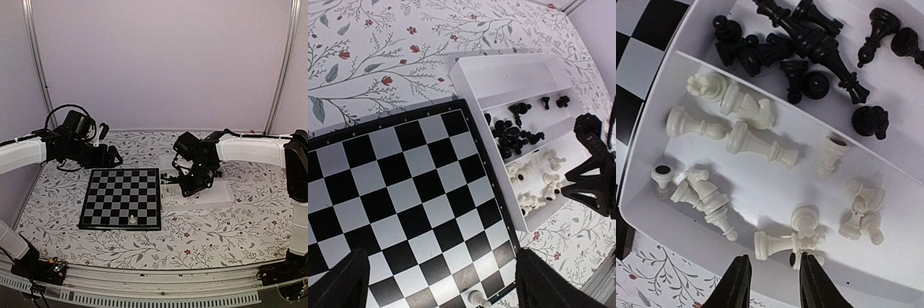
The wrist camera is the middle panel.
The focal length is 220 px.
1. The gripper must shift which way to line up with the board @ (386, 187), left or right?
From what I can see, left.
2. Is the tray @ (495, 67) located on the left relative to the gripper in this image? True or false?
false
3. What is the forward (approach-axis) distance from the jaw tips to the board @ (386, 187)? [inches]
About 5.2 inches, forward only.
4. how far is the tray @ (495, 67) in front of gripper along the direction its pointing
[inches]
Around 12.6 inches to go.
